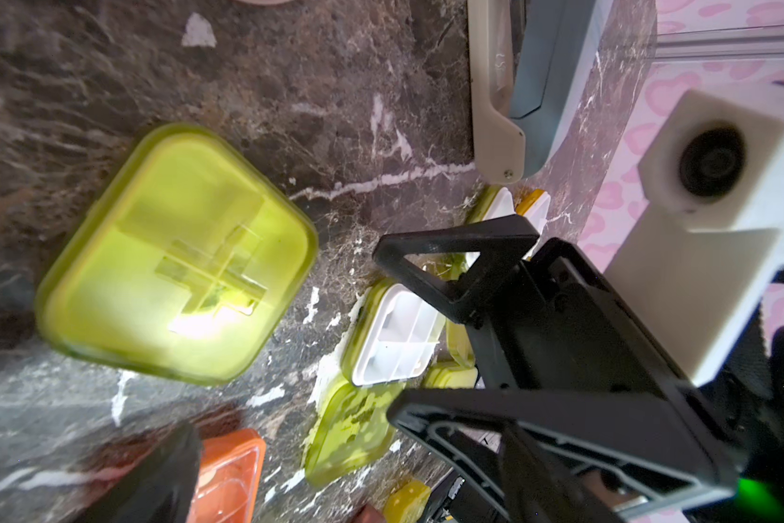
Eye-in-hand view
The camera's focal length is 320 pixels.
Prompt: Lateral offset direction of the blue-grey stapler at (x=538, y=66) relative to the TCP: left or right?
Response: right

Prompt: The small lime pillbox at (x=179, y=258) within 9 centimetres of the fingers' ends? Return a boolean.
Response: true

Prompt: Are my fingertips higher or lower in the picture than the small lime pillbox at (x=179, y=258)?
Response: lower

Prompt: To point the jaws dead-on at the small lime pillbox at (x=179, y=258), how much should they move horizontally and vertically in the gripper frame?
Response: 5.1 centimetres to the left, 4.5 centimetres up

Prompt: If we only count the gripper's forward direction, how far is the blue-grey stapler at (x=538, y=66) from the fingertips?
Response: 13.5 centimetres

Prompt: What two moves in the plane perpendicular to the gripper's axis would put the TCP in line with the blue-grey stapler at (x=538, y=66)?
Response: 10.3 centimetres to the right, 9.8 centimetres up

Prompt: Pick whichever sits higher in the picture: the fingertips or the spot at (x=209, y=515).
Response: the fingertips

